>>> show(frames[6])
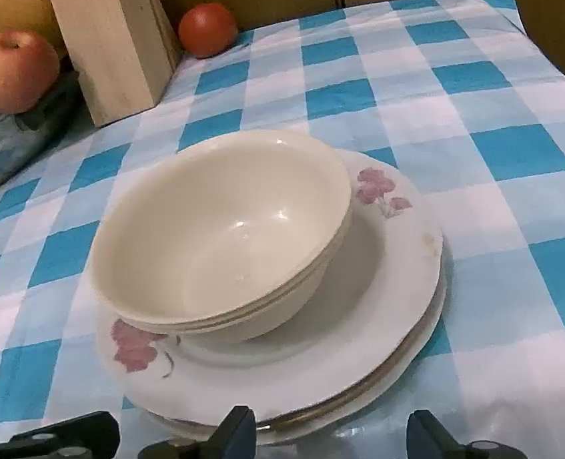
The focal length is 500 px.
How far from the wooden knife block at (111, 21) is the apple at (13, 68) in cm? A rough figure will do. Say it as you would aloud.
eleven centimetres
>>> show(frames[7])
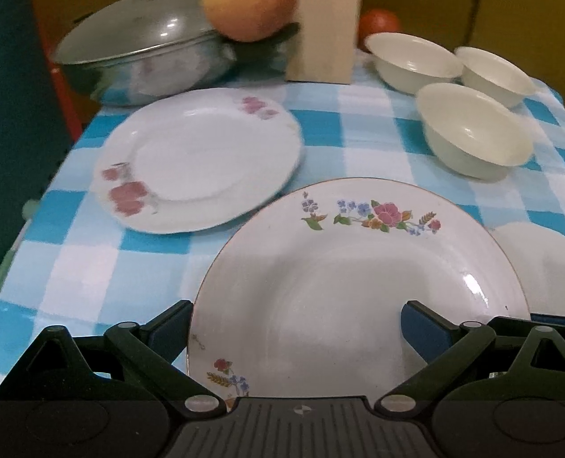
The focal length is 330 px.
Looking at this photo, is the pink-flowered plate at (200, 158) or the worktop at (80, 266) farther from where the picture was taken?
the pink-flowered plate
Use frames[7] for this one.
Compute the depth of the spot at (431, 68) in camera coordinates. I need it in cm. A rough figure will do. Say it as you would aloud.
thirty-four centimetres
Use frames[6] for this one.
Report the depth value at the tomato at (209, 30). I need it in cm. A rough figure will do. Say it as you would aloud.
fifty-three centimetres
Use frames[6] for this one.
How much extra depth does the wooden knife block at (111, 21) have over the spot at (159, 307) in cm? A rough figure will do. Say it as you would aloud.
twenty-two centimetres
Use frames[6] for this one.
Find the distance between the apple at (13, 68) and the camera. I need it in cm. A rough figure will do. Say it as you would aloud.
thirty-eight centimetres
